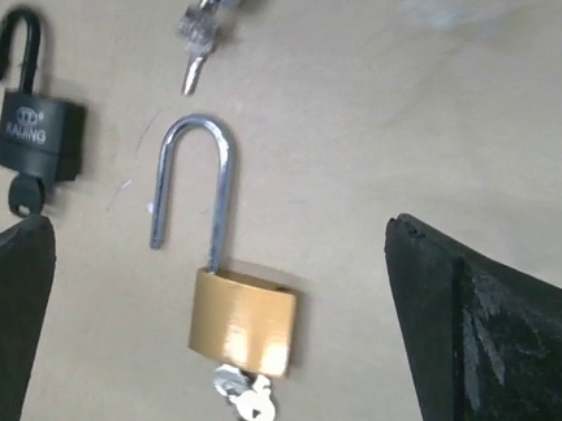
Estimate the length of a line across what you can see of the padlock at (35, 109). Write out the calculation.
Physical span ≈ 5.2 cm
Edges: (2, 110), (85, 109)
Span in pixels = sqrt((85 - 2)^2 + (110 - 109)^2) = 83 px
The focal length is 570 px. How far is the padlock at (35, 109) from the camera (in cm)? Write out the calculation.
Distance = focal length * physical span / span in pixels = 570 * 5.2 / 83 = 35.7 cm
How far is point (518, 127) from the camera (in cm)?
24.0
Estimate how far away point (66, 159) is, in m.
0.33
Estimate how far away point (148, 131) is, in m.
0.33
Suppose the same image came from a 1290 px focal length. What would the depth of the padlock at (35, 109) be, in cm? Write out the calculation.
Distance = focal length * physical span / span in pixels = 1290 * 5.2 / 83 = 80.8 cm
